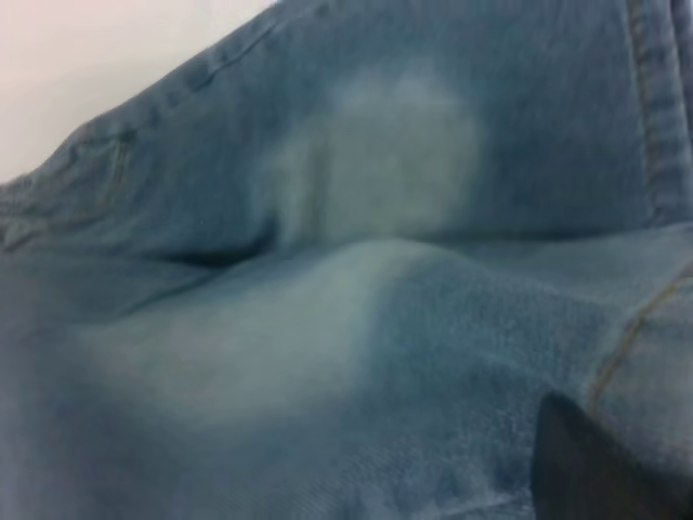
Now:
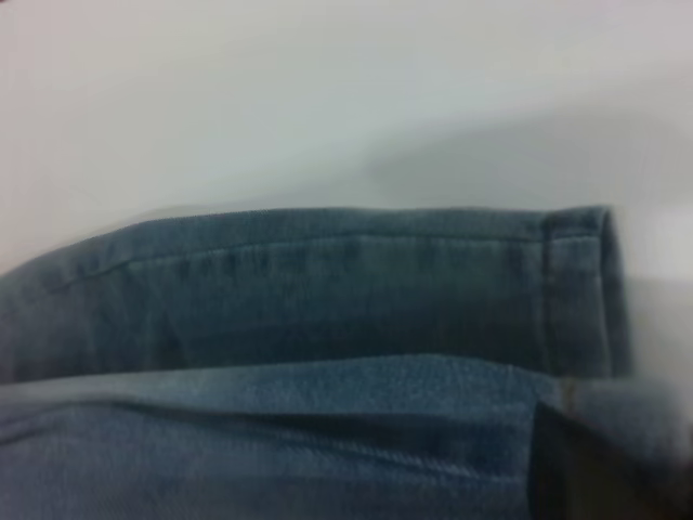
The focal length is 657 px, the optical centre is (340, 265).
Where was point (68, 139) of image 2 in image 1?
out of view
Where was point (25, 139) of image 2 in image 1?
out of view
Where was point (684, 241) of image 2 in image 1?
out of view
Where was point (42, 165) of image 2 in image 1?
out of view
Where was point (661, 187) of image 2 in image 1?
out of view
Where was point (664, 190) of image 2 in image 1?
out of view
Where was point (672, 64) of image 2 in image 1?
out of view
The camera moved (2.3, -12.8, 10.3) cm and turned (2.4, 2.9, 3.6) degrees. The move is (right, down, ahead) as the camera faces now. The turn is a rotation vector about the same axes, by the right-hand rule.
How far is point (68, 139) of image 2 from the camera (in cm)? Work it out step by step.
Same point in image 1: out of view, so can't triangulate
Depth ≈ 35.7 cm
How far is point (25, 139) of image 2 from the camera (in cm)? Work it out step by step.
Same point in image 1: out of view, so can't triangulate
Depth ≈ 38.2 cm
